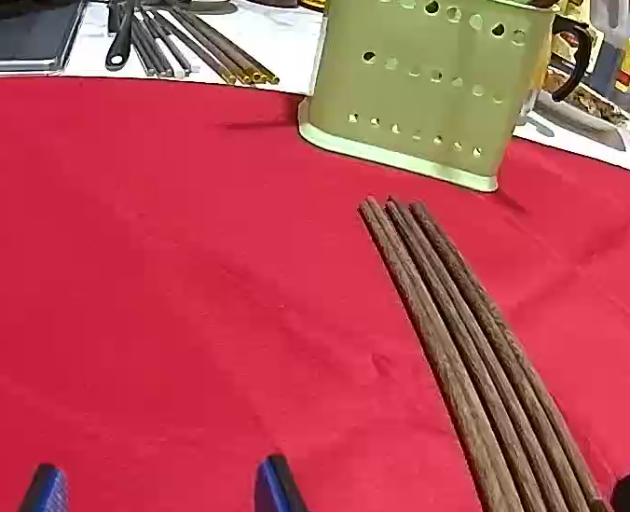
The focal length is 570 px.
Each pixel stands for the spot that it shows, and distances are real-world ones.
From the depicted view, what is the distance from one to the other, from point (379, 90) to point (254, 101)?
0.099 m

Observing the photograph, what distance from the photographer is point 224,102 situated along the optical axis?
387mm

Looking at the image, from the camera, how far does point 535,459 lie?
19.8 centimetres

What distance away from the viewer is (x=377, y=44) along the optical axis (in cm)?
32.9

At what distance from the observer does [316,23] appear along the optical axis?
707 millimetres

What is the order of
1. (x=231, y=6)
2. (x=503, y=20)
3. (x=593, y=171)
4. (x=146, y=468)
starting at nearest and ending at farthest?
(x=146, y=468), (x=503, y=20), (x=593, y=171), (x=231, y=6)

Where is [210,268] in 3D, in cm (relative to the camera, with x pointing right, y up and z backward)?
(-4.4, -0.5, -23.9)

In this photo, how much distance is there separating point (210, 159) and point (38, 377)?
0.177 m

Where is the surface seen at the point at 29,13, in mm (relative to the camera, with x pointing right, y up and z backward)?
(-264, 253, -487)

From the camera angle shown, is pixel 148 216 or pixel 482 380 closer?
pixel 482 380

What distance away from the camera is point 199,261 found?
0.792ft

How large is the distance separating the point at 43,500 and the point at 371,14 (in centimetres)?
30.6

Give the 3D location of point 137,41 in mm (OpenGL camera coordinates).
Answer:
(-149, 200, -482)

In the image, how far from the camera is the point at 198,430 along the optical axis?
17.3 cm

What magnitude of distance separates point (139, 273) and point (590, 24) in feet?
2.994

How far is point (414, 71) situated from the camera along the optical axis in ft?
1.116

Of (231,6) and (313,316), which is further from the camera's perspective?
(231,6)

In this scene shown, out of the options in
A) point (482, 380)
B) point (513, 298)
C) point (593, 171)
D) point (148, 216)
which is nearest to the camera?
point (482, 380)

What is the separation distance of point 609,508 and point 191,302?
0.190 m

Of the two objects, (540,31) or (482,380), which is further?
(540,31)

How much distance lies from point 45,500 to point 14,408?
0.260ft

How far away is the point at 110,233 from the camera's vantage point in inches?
9.52

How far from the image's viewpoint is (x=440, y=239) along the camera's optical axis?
30.6cm
